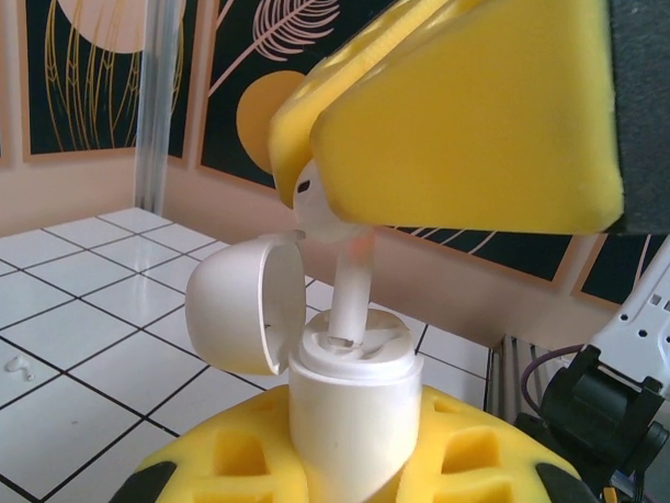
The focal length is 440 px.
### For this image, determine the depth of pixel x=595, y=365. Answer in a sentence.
The camera sees pixel x=595, y=365 at a depth of 36.4 cm.

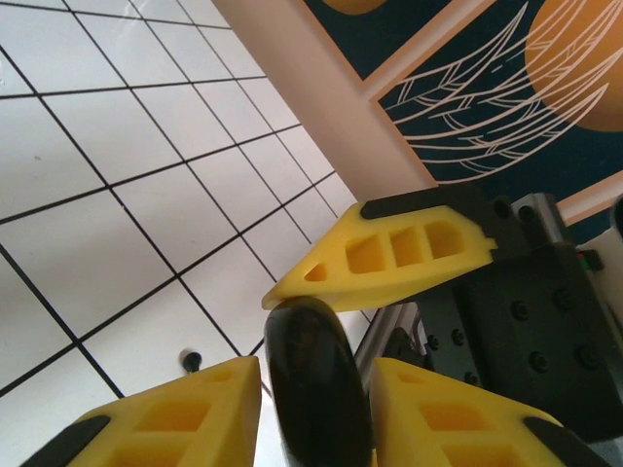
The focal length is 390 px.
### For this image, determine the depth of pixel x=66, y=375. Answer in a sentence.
The camera sees pixel x=66, y=375 at a depth of 25.2 cm.

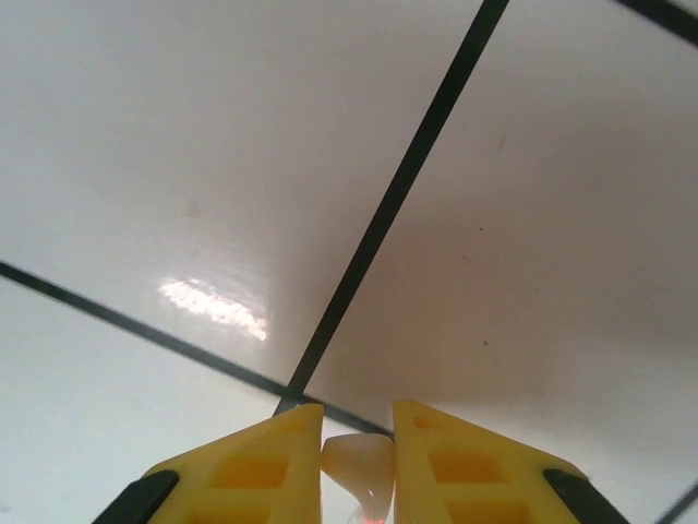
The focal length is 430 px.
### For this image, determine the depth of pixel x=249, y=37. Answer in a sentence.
The camera sees pixel x=249, y=37 at a depth of 7.7 cm.

